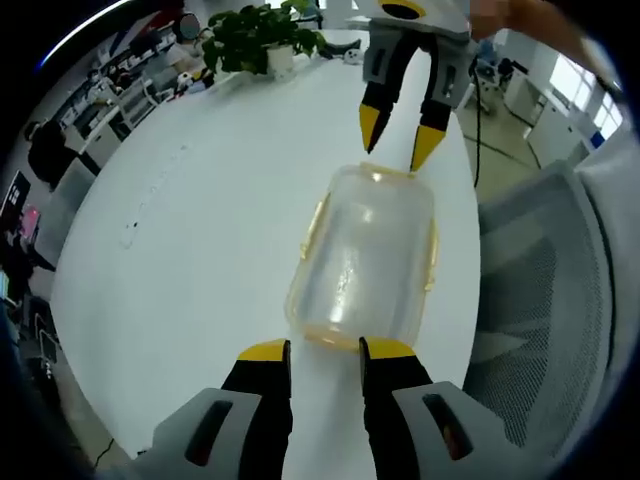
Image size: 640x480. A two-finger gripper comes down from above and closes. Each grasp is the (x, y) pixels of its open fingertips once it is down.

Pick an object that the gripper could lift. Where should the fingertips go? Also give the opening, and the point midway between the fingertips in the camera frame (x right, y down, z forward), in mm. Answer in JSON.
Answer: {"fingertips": [[265, 318], [316, 309]], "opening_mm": 60, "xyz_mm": [-39, 81, 223]}

